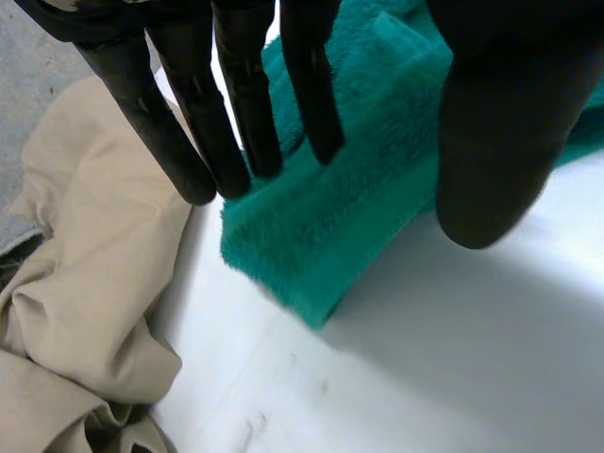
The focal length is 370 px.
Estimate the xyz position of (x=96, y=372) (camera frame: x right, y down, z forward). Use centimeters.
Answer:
(-11.5, 8.0, 20.5)

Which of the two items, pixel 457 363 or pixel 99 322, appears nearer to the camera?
pixel 457 363

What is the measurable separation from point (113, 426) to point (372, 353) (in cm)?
15.5

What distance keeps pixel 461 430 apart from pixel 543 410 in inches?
1.22

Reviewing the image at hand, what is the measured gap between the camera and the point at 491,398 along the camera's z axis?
0.14 m

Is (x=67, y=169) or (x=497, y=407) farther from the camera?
(x=67, y=169)

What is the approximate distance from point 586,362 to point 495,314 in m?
0.03

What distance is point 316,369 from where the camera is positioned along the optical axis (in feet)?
0.62

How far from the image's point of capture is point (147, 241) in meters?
0.25

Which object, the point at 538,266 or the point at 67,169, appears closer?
the point at 538,266

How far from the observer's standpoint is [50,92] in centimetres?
53.5

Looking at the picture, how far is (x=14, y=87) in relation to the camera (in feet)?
1.70

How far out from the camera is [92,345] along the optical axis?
0.682ft

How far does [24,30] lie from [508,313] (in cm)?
66.3

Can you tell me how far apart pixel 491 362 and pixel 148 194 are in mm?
234

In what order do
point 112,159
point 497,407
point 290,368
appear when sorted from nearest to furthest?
point 497,407, point 290,368, point 112,159

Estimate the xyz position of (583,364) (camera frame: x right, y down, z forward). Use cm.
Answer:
(9.8, 4.7, 12.8)

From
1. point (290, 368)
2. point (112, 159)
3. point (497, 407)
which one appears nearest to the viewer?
point (497, 407)

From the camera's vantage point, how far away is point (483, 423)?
141 millimetres

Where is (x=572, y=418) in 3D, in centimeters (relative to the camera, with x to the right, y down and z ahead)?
(9.3, 6.5, 12.6)

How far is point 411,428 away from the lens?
0.513 feet

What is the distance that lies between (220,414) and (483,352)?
0.15 metres

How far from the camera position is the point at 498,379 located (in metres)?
0.14
